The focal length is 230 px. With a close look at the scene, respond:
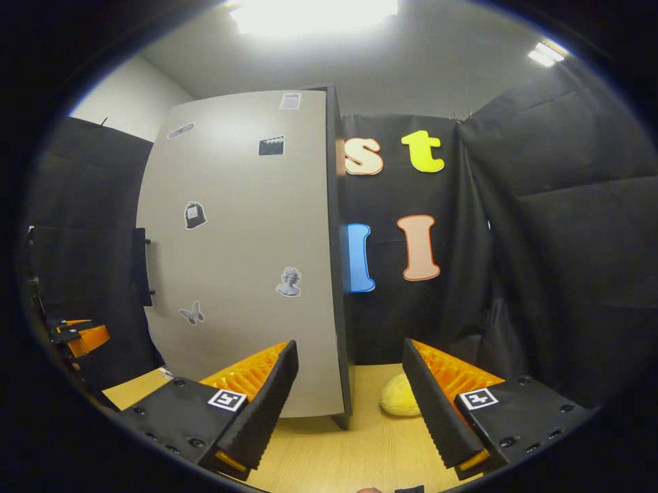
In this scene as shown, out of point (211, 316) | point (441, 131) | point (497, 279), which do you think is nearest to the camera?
point (211, 316)

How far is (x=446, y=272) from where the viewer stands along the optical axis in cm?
81.4

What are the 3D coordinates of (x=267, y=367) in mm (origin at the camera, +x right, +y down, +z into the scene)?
(-38, 79, 107)

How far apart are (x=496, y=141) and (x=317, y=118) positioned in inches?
30.85

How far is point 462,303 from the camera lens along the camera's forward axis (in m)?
0.759

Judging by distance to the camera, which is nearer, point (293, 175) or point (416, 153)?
point (293, 175)

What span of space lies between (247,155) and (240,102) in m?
0.171

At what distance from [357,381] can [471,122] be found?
4.526 ft

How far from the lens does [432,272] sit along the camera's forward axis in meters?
0.823

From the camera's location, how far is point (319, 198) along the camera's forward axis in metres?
0.347

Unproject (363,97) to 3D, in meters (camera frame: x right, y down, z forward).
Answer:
(0.179, -1.031, 1.028)

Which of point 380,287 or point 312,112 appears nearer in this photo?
point 312,112

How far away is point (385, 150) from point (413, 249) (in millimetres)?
541

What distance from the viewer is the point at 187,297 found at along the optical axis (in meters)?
0.318

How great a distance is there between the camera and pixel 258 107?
0.338 metres

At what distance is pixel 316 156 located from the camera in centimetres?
35.1

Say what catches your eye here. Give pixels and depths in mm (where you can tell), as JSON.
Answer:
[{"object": "door", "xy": [239, 260], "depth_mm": 330}, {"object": "table", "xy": [349, 459]}]

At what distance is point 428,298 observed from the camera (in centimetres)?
81.3
